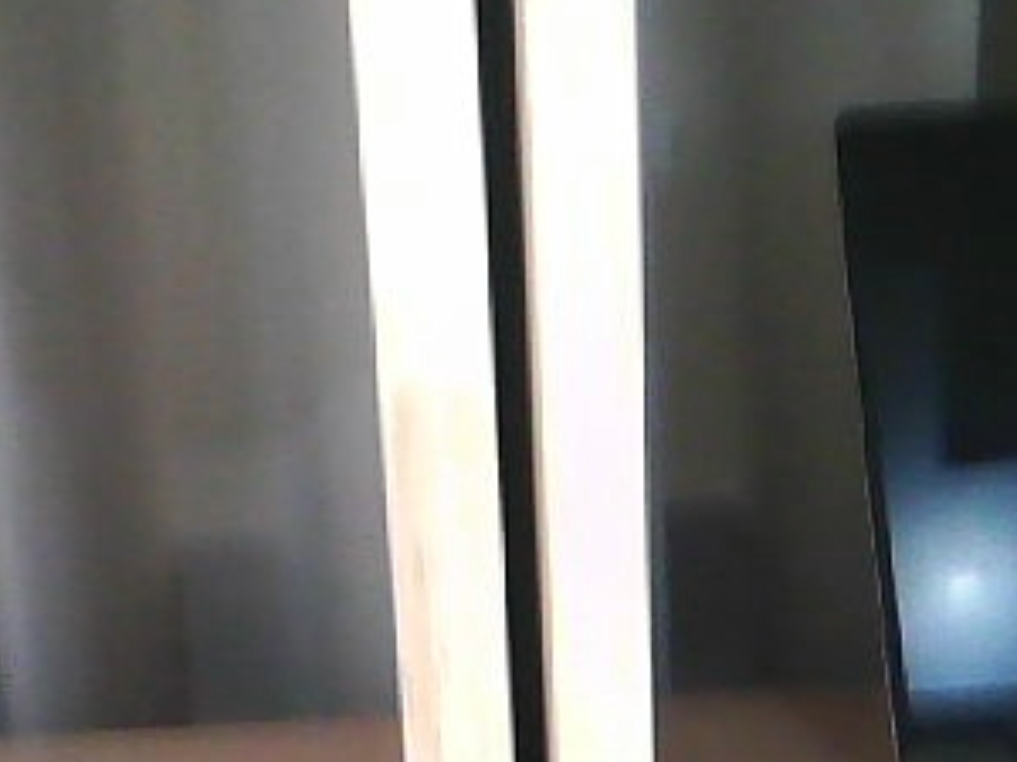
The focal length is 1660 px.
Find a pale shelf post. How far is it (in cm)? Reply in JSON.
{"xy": [591, 255], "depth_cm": 26.6}
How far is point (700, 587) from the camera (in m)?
0.689
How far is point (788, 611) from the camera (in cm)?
69.2
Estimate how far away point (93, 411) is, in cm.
65.8
